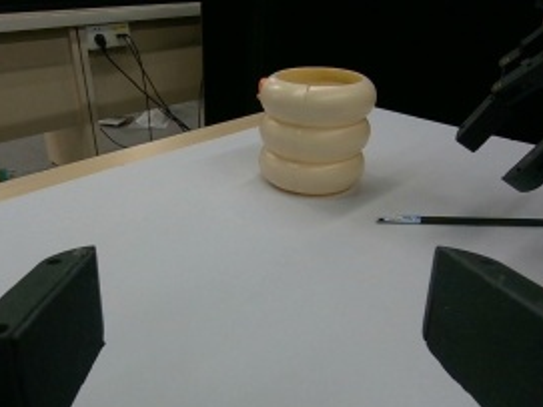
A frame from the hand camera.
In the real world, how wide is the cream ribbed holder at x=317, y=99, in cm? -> about 10.0 cm
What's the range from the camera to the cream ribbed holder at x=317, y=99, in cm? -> about 36.3 cm
